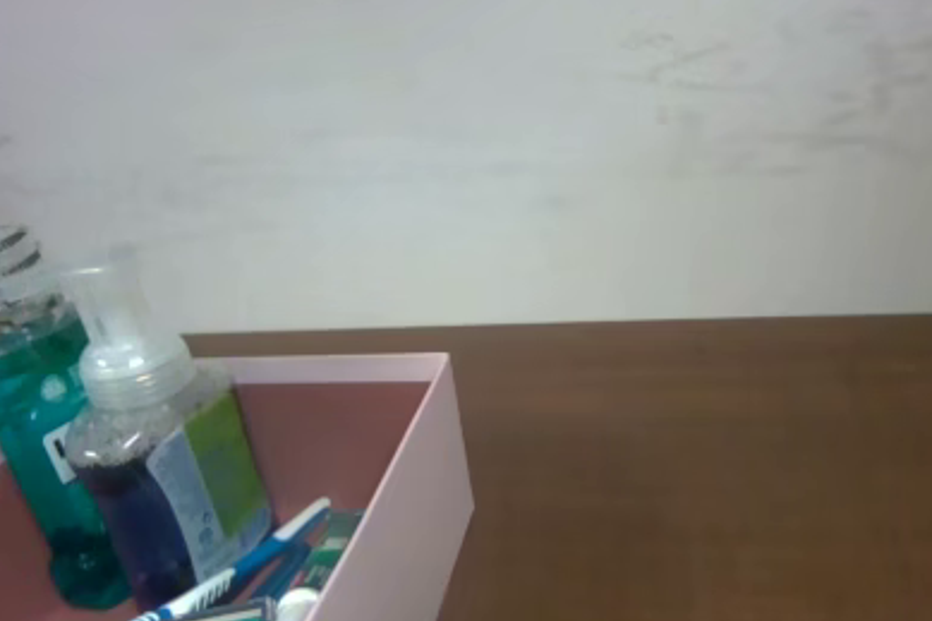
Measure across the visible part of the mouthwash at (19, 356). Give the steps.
Real span ≈ 16.3 cm
Edge pixels: (0, 230), (55, 587)
Span in pixels = sqrt((55 - 0)^2 + (587 - 230)^2) = 361 px
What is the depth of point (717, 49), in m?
0.53
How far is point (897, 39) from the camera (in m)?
0.51
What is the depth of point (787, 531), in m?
0.38
